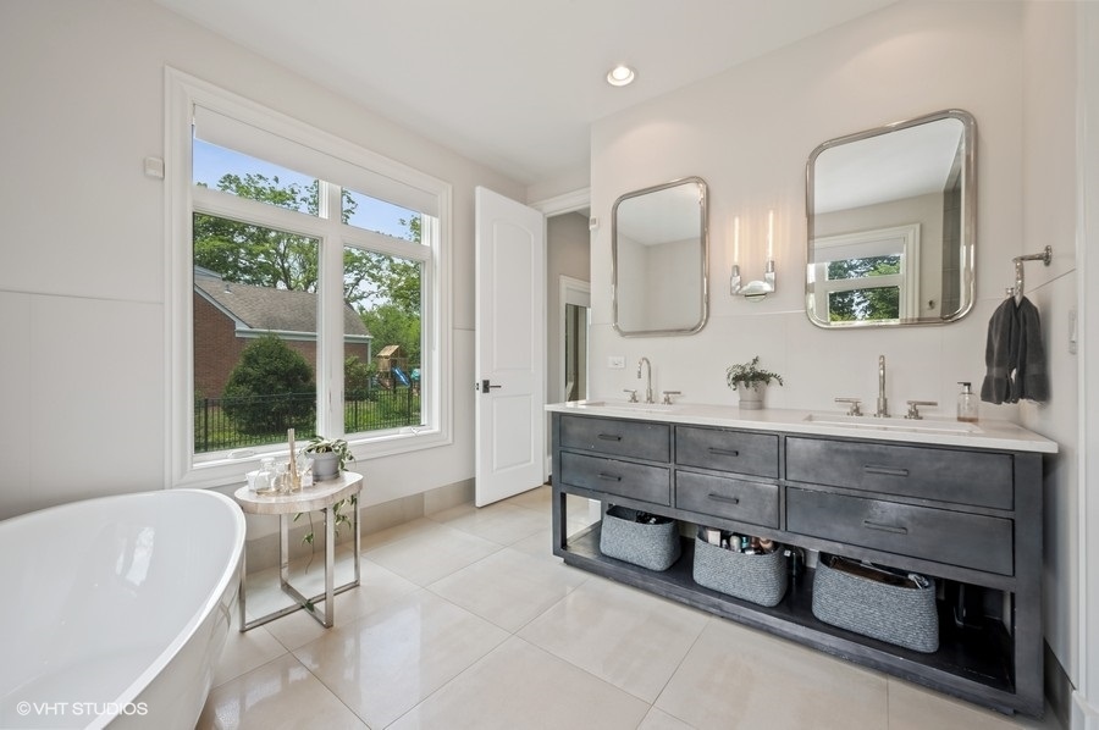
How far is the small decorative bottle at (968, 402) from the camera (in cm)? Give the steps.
Endpoints: (967, 381), (967, 422)
Actual span ≈ 17.3 cm
Apparent span = 422 - 381 = 41 px
Focal length ≈ 430 px
Depth = focal length * actual span / apparent span = 430 * 17.3 / 41 = 181.4 cm
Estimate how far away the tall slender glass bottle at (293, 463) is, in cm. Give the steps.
Endpoints: (292, 428), (295, 491)
Actual span ≈ 27.8 cm
Apparent span = sqrt((295 - 292)^2 + (491 - 428)^2) = 63 px
Depth = focal length * actual span / apparent span = 430 * 27.8 / 63 = 189.7 cm
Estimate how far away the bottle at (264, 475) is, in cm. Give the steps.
Endpoints: (268, 457), (264, 493)
Actual span ≈ 15.4 cm
Apparent span = sqrt((268 - 264)^2 + (493 - 457)^2) = 36 px
Depth = focal length * actual span / apparent span = 430 * 15.4 / 36 = 183.9 cm
